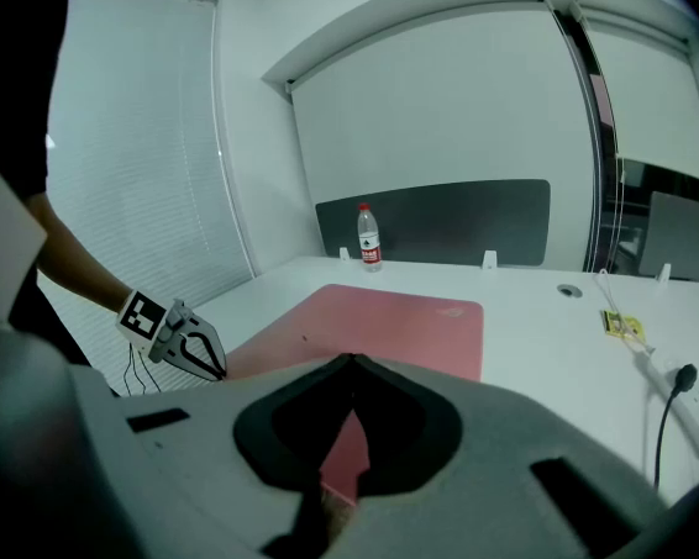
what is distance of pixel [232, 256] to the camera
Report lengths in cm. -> Close to 77.6 centimeters.
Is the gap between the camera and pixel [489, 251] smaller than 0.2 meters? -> no
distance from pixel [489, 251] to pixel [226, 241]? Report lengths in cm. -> I'd say 101.0 centimeters.
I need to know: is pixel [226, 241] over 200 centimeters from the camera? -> no
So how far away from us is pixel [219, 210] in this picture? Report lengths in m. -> About 0.692 meters from the camera.
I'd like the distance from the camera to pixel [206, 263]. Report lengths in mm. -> 684 millimeters, roughly.
